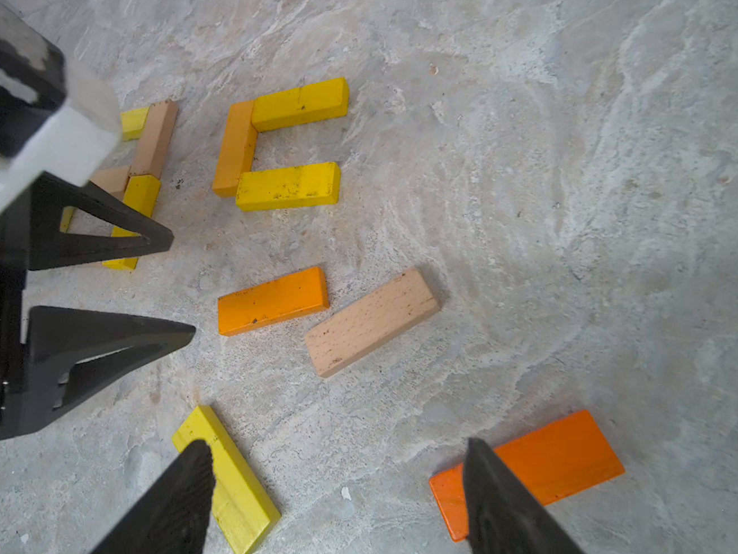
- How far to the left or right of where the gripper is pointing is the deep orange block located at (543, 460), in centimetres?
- 10.8 centimetres to the right
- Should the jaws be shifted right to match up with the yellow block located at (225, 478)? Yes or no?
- No
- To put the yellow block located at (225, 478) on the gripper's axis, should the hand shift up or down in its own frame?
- Down
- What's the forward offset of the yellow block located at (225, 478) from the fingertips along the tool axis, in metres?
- 0.093 metres
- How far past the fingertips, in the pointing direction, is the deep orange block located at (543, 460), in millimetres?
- 65 millimetres
